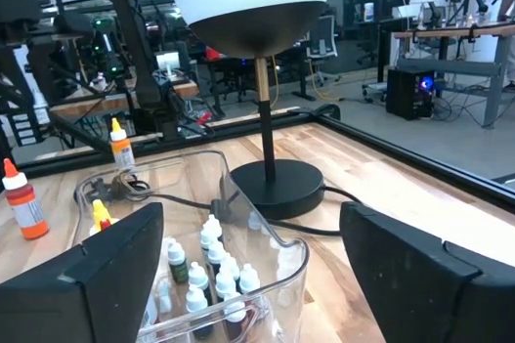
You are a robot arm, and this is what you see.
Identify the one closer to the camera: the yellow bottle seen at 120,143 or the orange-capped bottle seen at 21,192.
The orange-capped bottle
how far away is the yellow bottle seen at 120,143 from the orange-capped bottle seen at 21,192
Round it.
Around 0.20 m
